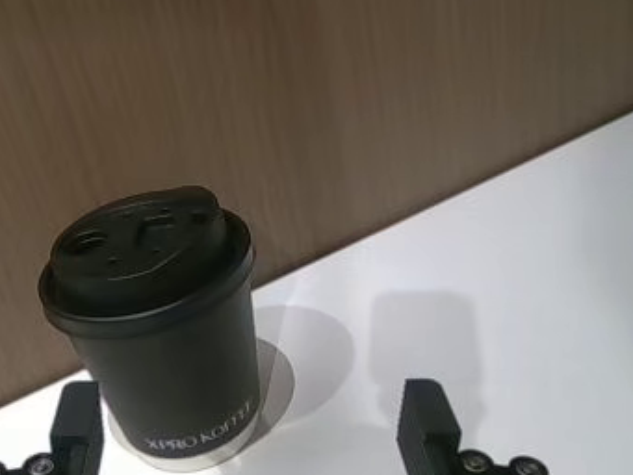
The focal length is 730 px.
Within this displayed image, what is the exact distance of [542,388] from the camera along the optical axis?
332mm

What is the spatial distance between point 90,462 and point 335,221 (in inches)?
12.13

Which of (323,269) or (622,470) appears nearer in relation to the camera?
(622,470)

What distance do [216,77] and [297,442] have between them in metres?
0.19

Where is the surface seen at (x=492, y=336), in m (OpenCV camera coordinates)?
(0.084, 0.048, 0.366)

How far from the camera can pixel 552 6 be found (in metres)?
0.49

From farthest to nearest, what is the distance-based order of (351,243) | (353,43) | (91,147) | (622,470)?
1. (351,243)
2. (353,43)
3. (91,147)
4. (622,470)

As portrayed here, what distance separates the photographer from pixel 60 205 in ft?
1.16

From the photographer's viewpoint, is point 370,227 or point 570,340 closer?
point 570,340

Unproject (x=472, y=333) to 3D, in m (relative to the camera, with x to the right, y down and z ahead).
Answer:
(0.076, 0.047, 0.371)

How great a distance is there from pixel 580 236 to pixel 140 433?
0.27 meters

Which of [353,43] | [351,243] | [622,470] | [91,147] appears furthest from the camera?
[351,243]

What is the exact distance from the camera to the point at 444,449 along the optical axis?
0.532 ft

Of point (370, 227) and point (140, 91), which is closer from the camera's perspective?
point (140, 91)

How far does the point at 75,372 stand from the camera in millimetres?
390

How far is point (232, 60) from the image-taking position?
37.7cm

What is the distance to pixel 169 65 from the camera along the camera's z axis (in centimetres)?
35.9

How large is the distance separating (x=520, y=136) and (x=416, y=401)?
0.38m

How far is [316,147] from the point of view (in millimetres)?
427

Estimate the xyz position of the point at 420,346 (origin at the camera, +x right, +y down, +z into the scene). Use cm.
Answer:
(5.0, 5.4, 36.7)

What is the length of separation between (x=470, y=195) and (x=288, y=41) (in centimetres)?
17.0

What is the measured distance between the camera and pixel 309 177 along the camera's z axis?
0.43m

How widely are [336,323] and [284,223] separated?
7.5 centimetres
